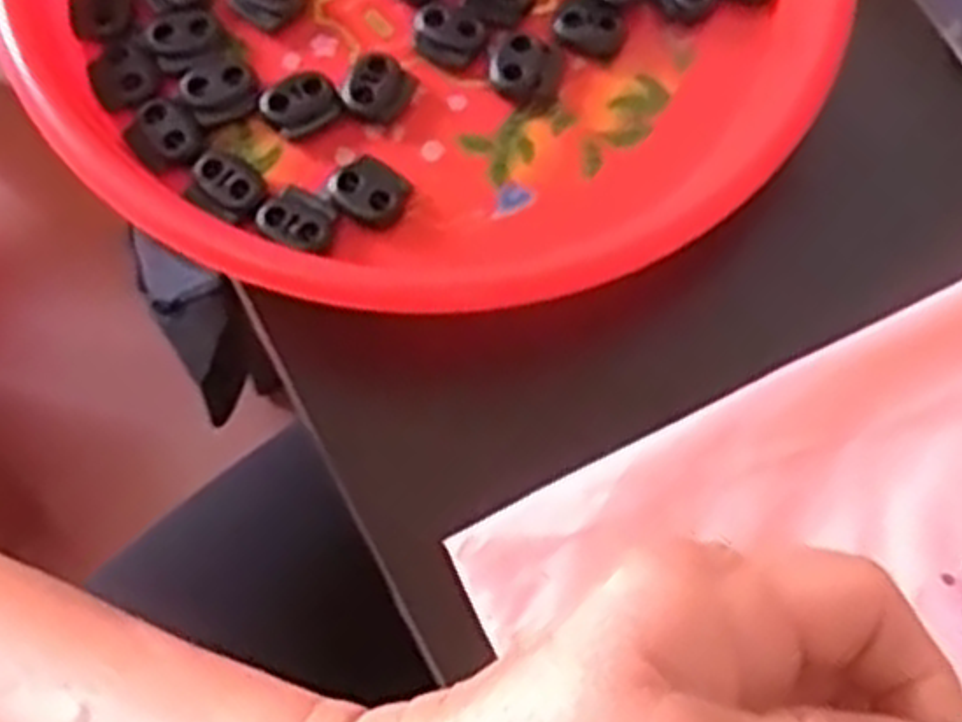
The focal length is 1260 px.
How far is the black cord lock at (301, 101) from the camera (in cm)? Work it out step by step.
Edges: (269, 125), (333, 84)
Real span ≈ 2.2 cm
Apparent span = √((333 − 269)² + (125 − 84)²) = 76 px
Depth = focal length × real span ÷ apparent span = 1260 × 2.2 ÷ 76 = 36.5 cm
